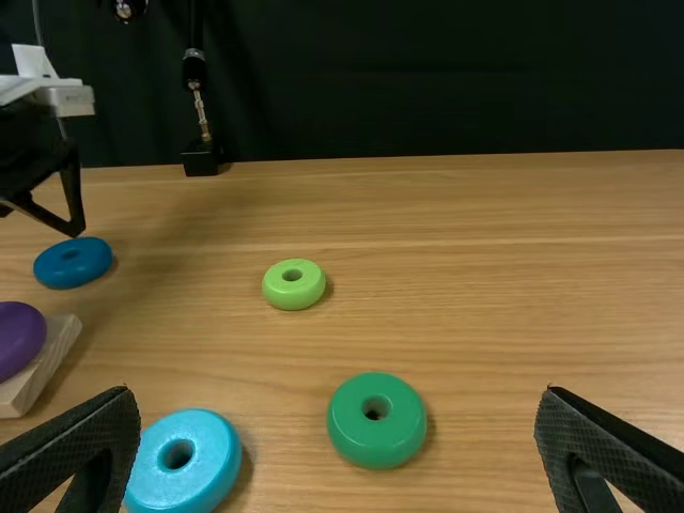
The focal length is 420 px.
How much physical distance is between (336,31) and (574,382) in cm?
56.0

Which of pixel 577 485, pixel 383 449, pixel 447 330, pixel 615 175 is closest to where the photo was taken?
pixel 577 485

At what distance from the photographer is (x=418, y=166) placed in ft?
1.88

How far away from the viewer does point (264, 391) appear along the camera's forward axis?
277 mm

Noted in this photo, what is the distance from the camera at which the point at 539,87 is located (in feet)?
2.03

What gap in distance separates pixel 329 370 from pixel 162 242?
0.26 m

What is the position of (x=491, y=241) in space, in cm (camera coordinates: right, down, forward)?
(15.5, -1.7, 41.1)

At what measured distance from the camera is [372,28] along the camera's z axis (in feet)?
1.98

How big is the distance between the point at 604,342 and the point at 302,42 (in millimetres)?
560

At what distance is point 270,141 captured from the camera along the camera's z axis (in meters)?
0.71

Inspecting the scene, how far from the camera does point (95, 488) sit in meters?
0.08

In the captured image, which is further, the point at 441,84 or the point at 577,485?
the point at 441,84

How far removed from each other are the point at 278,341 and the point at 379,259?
133 millimetres

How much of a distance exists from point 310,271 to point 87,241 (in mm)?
238

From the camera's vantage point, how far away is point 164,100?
66.6cm

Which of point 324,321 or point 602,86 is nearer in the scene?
point 324,321

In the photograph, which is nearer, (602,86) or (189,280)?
(189,280)

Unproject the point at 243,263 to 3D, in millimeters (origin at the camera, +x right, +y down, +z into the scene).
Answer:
(-89, 5, 403)

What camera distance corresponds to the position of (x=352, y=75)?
63.9 cm

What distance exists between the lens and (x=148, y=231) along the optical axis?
46.3 centimetres

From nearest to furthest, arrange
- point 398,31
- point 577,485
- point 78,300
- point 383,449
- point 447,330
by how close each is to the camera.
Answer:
point 577,485
point 383,449
point 447,330
point 78,300
point 398,31

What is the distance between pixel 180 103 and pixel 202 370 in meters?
0.52

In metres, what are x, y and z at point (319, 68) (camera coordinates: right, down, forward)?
(-0.025, -0.294, 0.639)
